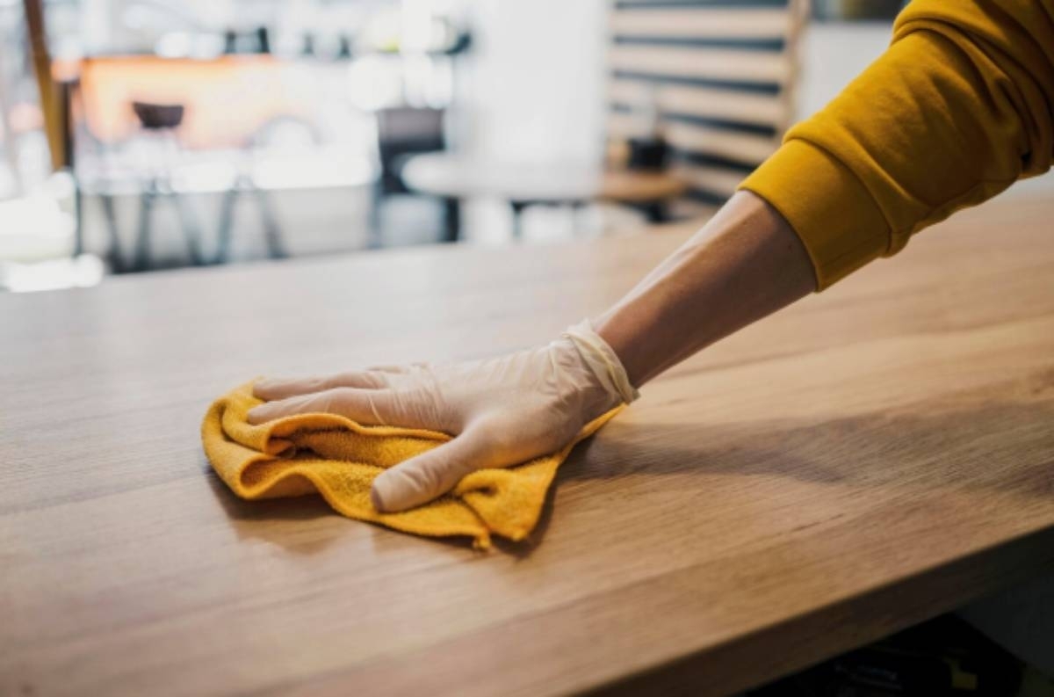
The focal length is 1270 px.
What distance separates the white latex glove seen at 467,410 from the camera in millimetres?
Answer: 719
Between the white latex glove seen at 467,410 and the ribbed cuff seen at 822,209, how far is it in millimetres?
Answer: 228
